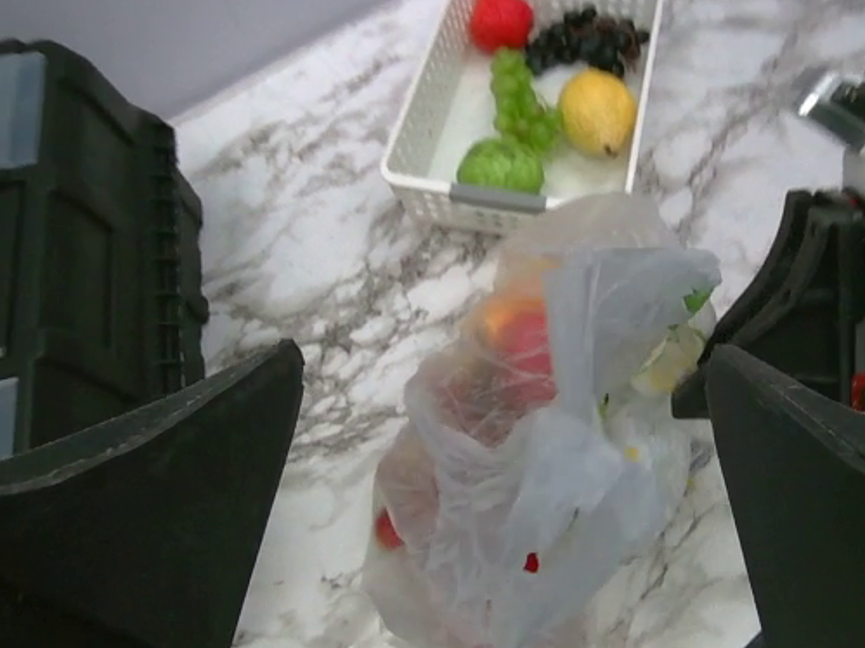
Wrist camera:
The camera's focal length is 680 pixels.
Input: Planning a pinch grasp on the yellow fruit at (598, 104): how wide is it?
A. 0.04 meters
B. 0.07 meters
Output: B
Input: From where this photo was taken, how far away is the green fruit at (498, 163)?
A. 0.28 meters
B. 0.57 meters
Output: B
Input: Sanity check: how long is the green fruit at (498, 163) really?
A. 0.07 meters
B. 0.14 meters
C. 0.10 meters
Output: A
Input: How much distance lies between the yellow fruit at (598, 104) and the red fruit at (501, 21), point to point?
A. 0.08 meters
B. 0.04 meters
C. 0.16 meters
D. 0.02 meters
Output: C
